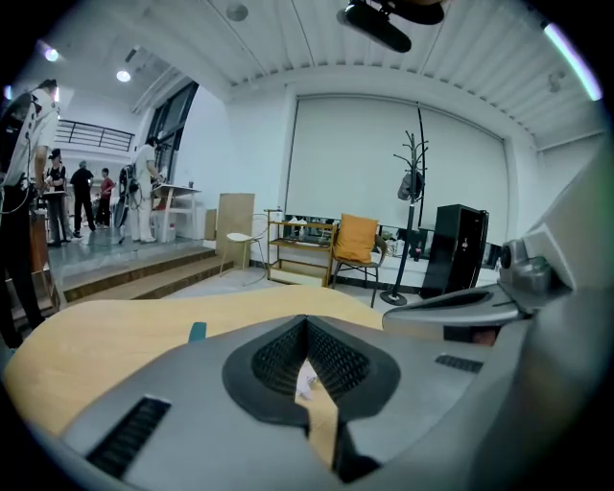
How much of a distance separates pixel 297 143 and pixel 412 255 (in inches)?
82.43

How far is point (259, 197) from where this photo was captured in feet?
5.813

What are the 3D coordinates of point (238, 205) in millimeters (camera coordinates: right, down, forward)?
(-918, -540, 1835)

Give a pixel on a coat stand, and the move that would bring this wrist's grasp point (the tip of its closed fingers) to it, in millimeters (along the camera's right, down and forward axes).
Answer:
[411,181], offset (1017, -677, 1063)

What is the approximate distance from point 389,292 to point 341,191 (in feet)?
4.387

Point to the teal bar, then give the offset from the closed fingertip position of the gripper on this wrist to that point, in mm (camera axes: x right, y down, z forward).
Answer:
(197, 332), offset (-246, 138, 136)

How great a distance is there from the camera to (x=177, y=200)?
6.966 ft

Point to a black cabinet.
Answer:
(457, 249)

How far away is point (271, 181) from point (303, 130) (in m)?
0.883

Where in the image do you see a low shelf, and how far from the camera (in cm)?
(302,245), 141.6 cm

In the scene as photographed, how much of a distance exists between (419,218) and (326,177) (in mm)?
1278

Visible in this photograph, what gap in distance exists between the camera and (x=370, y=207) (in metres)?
1.656

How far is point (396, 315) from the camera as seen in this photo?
0.329ft

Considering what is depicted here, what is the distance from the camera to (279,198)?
1747 millimetres

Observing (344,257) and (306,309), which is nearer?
(306,309)

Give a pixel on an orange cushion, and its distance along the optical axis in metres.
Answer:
(357, 240), 1.381 metres

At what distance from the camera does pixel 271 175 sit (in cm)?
169.6

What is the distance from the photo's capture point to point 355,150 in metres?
1.593

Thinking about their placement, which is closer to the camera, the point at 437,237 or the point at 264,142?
the point at 437,237

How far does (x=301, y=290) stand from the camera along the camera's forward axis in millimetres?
523

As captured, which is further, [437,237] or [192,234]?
[192,234]

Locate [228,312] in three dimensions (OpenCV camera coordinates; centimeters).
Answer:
(-20.6, 17.9, 34.1)

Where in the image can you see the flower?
(304, 385)
